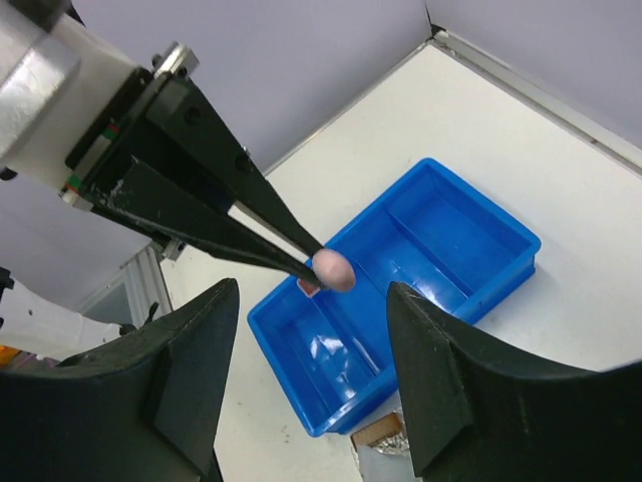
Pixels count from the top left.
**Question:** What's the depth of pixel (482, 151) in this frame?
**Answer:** Roughly 61.4cm.

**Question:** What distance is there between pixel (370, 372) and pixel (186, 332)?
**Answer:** Roughly 48.5cm.

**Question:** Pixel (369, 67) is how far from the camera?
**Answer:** Roughly 80.8cm.

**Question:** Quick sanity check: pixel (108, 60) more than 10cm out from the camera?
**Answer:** Yep.

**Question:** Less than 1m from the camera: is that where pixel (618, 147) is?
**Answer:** Yep.

